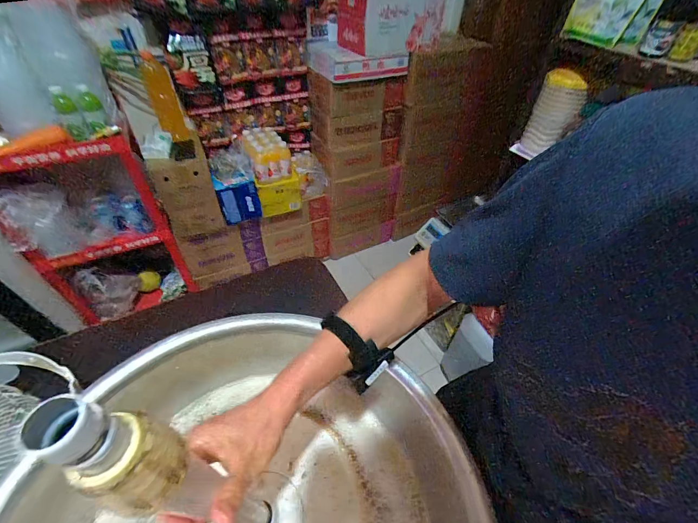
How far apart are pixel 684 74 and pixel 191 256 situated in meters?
1.730

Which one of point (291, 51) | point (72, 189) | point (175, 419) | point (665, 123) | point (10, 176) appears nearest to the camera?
point (175, 419)

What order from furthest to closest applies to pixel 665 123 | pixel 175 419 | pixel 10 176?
pixel 10 176, pixel 665 123, pixel 175 419

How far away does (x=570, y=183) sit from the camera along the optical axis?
0.925 metres

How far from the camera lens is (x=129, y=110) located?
1.181 metres

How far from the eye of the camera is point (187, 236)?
1.416 metres

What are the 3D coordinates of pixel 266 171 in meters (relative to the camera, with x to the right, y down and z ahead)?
(-0.351, -0.384, 1.360)

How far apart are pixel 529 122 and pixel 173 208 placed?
134.4cm

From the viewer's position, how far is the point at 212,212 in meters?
1.388

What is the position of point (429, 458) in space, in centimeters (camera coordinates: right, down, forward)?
(13.8, 33.8, 54.6)

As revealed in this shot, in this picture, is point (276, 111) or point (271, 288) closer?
point (271, 288)

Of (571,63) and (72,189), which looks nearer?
(571,63)

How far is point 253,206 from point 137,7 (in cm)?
74.9

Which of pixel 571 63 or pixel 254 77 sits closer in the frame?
pixel 571 63

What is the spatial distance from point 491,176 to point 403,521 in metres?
1.081

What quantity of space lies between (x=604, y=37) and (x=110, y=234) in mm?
1670

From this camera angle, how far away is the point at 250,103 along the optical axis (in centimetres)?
135.2

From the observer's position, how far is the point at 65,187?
3.443 feet

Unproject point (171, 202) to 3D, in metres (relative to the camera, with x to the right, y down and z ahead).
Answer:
(-0.725, -0.242, 1.306)

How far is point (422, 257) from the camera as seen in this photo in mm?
406

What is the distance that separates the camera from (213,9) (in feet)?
3.767

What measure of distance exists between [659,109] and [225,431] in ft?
3.822

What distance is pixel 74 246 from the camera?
115.9cm
